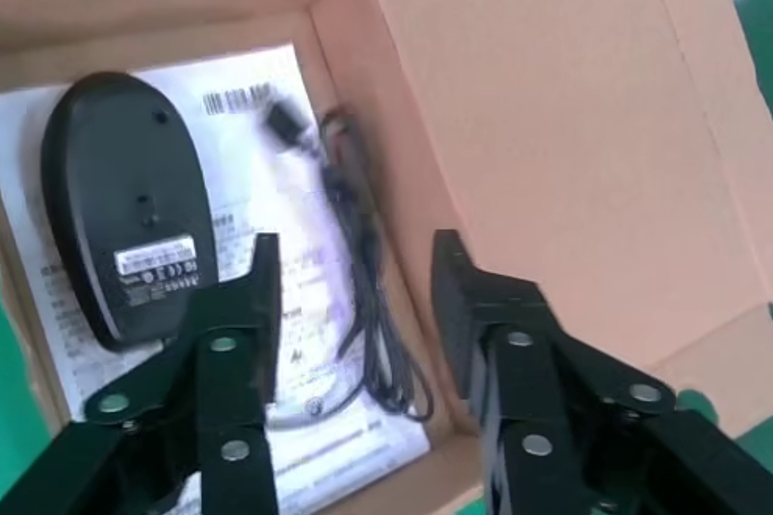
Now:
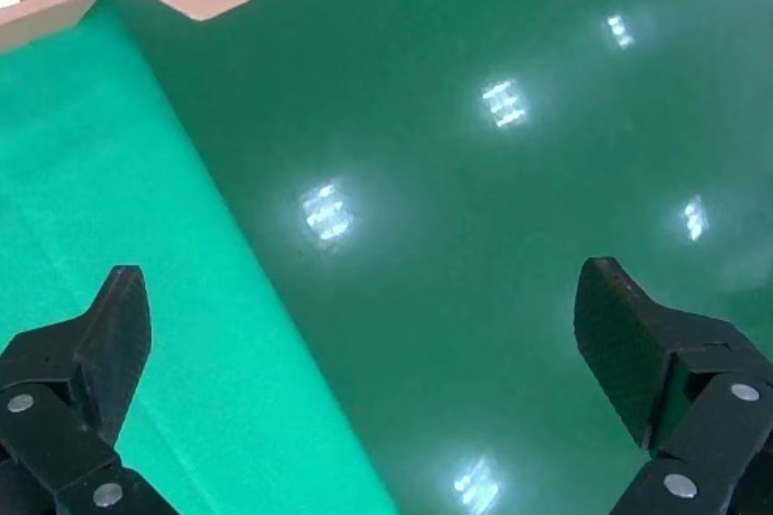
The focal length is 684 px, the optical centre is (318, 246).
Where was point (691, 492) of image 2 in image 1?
on the gripper
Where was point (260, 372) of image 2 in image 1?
out of view
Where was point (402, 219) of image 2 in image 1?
out of view
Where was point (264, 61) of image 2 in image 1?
out of view
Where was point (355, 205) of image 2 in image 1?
out of view
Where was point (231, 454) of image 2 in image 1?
out of view
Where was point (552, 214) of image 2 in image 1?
out of view
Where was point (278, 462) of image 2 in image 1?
out of view
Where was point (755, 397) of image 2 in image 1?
on the gripper
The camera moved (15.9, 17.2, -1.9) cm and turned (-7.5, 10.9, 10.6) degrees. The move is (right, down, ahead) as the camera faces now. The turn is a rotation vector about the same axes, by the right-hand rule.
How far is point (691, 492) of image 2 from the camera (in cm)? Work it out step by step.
Match in image 1: it moves with the camera, so can't triangulate
Depth ≈ 8.0 cm
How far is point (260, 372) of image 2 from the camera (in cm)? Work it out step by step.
Match in image 1: out of view, so can't triangulate
Depth ≈ 40.1 cm
